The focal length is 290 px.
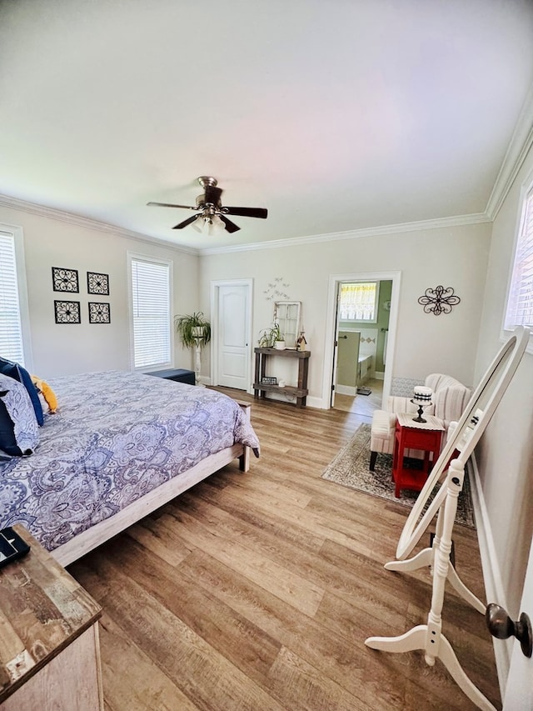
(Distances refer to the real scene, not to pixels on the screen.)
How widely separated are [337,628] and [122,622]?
1.02 meters

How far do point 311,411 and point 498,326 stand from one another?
8.68ft

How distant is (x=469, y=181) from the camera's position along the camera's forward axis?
2539mm

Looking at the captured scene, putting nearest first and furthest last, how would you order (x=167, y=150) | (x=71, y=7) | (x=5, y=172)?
(x=71, y=7)
(x=167, y=150)
(x=5, y=172)

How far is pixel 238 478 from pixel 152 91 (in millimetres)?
2811

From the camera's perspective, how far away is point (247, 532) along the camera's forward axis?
1.94m

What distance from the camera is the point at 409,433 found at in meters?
2.31

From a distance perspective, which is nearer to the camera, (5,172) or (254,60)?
(254,60)

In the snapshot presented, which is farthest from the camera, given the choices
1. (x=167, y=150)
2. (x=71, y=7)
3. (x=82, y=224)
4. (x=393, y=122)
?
(x=82, y=224)

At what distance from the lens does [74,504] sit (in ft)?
4.63

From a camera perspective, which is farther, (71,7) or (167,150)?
(167,150)

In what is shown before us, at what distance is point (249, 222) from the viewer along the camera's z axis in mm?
3730

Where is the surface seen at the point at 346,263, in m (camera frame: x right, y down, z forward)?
(1.17, -1.34, 4.18)

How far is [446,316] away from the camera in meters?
3.58

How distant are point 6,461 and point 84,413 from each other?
0.70 metres

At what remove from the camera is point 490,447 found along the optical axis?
2176 millimetres

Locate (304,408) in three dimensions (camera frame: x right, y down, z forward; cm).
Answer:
(61, 85, 462)

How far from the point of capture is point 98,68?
1498mm

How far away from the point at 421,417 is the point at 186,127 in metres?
2.81

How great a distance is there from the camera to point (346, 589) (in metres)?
1.55

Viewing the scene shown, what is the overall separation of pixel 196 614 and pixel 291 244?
447 centimetres

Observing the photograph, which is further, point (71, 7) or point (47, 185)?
point (47, 185)

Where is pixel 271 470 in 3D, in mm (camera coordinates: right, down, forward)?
(44, 1094, 2727)
